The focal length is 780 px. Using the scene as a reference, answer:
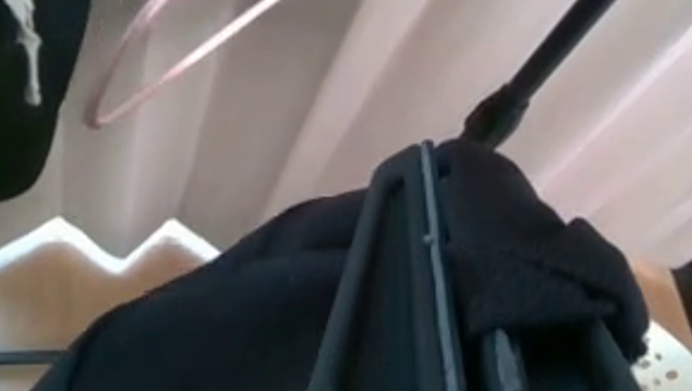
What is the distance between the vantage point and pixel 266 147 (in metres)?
1.05

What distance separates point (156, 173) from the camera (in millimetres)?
1078

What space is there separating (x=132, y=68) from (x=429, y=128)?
409 millimetres

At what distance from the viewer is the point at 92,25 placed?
812mm

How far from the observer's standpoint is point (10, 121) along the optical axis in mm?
573

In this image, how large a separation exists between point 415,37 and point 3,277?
740 millimetres

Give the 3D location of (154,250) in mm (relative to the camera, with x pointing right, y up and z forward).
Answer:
(-320, -94, 1327)

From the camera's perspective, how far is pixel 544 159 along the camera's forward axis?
1.15 metres

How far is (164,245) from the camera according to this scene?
4.383 ft

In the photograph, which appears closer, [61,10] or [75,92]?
[61,10]

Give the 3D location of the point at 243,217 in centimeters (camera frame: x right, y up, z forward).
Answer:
(-15.5, -3.4, 120.2)

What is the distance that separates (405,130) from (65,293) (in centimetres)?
59.9

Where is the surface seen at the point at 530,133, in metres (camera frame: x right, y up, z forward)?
(0.267, 0.089, 1.120)

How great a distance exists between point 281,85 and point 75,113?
253 mm

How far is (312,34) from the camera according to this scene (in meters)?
0.87

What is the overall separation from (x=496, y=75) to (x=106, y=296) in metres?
0.72

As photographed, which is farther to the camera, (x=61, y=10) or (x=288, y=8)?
(x=288, y=8)

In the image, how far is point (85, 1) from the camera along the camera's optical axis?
66.5 centimetres

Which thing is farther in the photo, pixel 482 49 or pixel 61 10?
pixel 482 49

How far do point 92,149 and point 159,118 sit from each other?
117mm

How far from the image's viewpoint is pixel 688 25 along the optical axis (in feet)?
2.96
